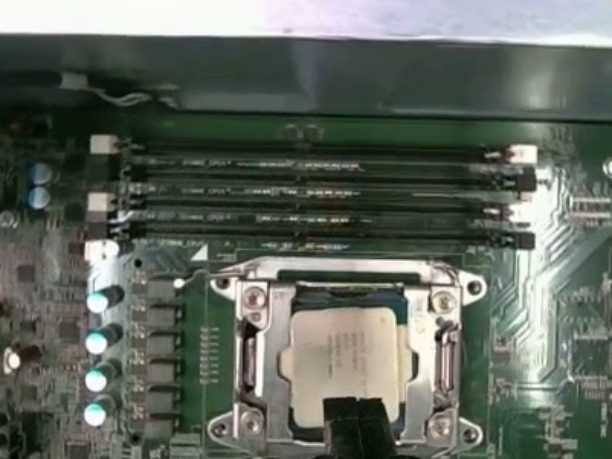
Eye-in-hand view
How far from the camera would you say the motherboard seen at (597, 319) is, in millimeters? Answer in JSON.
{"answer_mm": 228}
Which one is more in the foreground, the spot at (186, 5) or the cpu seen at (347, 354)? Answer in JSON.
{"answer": "spot at (186, 5)"}
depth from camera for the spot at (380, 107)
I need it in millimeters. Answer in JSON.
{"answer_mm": 209}
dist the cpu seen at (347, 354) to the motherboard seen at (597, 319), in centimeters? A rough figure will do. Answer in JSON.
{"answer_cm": 10}
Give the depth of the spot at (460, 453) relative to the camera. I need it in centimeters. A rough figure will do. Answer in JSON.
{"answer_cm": 23}
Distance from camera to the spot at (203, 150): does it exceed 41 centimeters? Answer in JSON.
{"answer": false}
